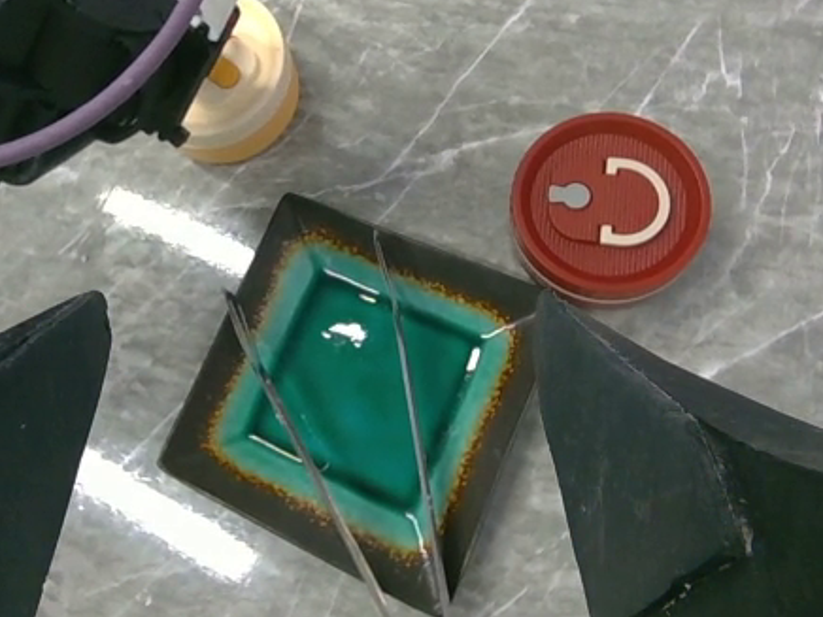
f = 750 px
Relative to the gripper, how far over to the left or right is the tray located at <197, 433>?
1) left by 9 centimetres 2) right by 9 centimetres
1

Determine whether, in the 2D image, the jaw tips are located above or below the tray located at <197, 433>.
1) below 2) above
2

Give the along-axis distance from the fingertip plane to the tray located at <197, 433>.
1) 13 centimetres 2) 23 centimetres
1

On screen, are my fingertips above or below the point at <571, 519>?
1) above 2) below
1

